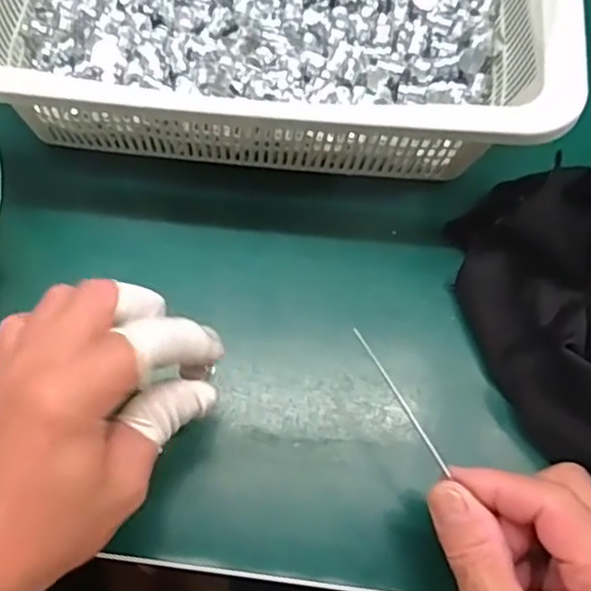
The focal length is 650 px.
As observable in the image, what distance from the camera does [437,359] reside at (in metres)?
0.372

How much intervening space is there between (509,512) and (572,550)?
1.10 inches

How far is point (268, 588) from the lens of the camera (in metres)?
0.567

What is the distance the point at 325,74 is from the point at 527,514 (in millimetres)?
249

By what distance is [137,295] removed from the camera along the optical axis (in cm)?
27.8

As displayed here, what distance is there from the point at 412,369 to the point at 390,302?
4.2cm

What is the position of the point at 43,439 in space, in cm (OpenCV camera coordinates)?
(-9.1, 5.2, 22.0)

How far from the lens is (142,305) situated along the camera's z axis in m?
0.277

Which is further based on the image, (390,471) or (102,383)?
(390,471)

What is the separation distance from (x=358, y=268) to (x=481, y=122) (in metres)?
0.101

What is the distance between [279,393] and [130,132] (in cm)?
17.2

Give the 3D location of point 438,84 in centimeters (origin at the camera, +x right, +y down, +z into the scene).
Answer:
(8.0, -12.2, 40.6)

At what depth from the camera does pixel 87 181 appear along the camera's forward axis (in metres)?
0.421

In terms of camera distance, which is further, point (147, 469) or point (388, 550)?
point (388, 550)

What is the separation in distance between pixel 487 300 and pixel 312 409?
113 mm

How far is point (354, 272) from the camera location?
1.297 ft

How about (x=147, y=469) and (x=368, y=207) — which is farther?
(x=368, y=207)

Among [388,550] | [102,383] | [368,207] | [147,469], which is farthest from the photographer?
[368,207]

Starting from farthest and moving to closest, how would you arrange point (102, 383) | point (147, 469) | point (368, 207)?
1. point (368, 207)
2. point (147, 469)
3. point (102, 383)

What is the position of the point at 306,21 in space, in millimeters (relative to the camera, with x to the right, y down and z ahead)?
(3, -171, 427)

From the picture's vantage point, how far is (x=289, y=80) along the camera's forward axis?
1.233 ft

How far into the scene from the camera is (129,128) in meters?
0.370

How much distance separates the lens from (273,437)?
341 millimetres
